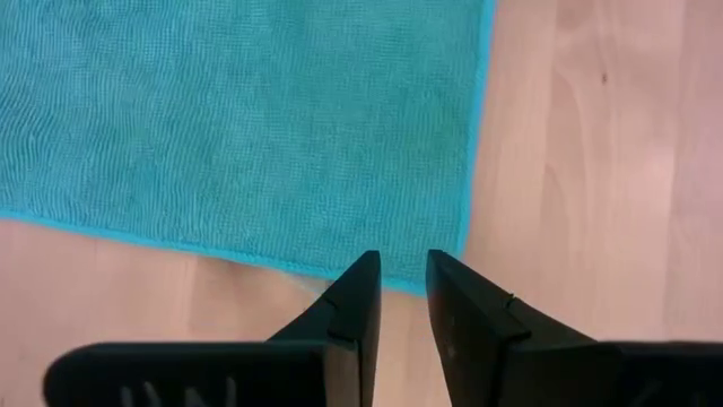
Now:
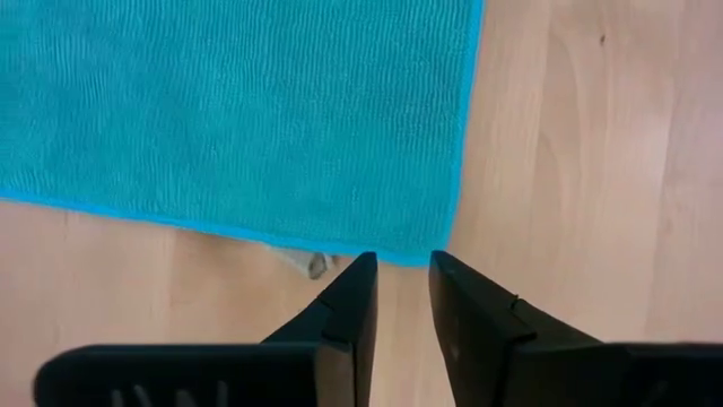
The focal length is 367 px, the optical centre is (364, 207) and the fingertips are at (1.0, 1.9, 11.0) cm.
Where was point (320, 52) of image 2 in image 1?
[336, 92]
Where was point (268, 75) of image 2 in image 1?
[287, 112]
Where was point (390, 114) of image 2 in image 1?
[401, 149]
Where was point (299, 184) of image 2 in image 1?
[315, 214]
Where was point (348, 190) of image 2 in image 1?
[362, 220]
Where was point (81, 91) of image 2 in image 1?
[117, 127]
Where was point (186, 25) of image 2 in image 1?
[214, 69]
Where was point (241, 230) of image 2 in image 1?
[259, 257]
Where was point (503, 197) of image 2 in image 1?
[511, 225]
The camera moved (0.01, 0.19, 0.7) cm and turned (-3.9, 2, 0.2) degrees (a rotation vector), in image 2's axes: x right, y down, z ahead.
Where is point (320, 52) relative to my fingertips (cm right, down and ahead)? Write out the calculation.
In image 1: (336, 92)
Lens distortion: small
With the camera's turn undone = (336, 92) rotated by (3.9, -2, -0.2) degrees = (322, 64)
Shift in y = 64 − 52 = 12 px
Pixels from centre = 64 − 207 = -143 px
Depth = (focal length × move down − pixels from centre × move ahead) ÷ shift = (367 × 0.19 − (-143) × 0.7) ÷ 12 = (69.73 − (-100.1)) ÷ 12 = 169.83 ÷ 12 = 14.2 cm
Right of the camera = (x − centre x) × depth ÷ focal length = (320 − 364) × 14.2 ÷ 367 = -1.7 cm
Down from the camera = (y − centre y) × depth ÷ focal length = (52 − 207) × 14.2 ÷ 367 = -6.0 cm
From the fingertips = (right, down, depth) − fingertips = (-1.7, -6.0, 14.2) − (1.0, 1.9, 11.0) = (-2.7, -7.9, 3.2) cm
Between the fingers? no
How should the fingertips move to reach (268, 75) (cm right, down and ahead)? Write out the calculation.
In image 1: (287, 112)
Lens distortion: small
With the camera's turn undone = (287, 112) rotated by (3.9, -2, -0.2) degrees = (271, 84)
Shift in y = 84 − 75 = 9 px, too small to triangulate
Estimated depth ≈ 15.0 cm
Right of the camera = (x − centre x) × depth ÷ focal length = (268 − 364) × 15.0 ÷ 367 = -3.9 cm
Down from the camera = (y − centre y) × depth ÷ focal length = (75 − 207) × 15.0 ÷ 367 = -5.4 cm
From the fingertips = (right, down, depth) − fingertips = (-3.9, -5.4, 15.0) − (1.0, 1.9, 11.0) = (-4.9, -7.3, 4.0) cm
Between the fingers? no
